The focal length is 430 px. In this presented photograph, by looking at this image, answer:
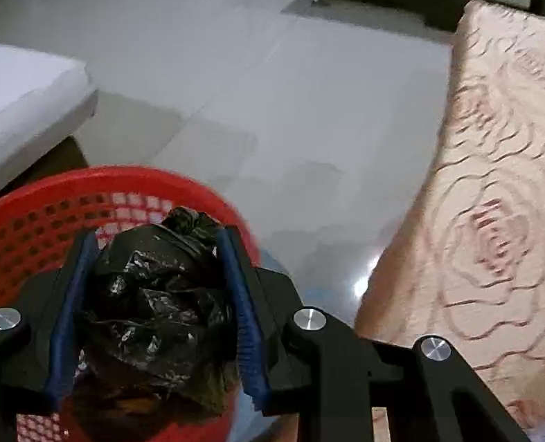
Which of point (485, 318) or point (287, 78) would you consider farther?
point (287, 78)

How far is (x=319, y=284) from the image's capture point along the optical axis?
28.97 inches

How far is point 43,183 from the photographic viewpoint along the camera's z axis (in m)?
0.257

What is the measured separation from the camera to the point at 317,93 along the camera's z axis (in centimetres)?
108.1

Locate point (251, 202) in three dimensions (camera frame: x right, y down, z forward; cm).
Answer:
(-4.2, -3.8, 86.5)

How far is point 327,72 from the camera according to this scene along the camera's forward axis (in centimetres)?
114.1

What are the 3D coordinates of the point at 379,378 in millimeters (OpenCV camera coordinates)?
(22, 31, 78)

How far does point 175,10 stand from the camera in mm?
1528

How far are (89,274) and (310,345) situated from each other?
61 mm

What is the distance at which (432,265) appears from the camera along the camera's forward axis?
0.267 meters

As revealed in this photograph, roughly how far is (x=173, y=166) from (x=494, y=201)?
77.7 cm

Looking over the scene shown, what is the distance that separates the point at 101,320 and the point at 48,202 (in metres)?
0.197

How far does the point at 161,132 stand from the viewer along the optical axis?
103.5cm

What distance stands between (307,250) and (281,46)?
0.751 metres

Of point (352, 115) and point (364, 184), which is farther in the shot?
point (352, 115)

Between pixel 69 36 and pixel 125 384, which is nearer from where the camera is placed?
pixel 125 384

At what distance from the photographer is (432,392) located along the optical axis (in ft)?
0.227

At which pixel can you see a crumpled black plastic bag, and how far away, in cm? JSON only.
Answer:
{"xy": [154, 317], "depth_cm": 10.2}
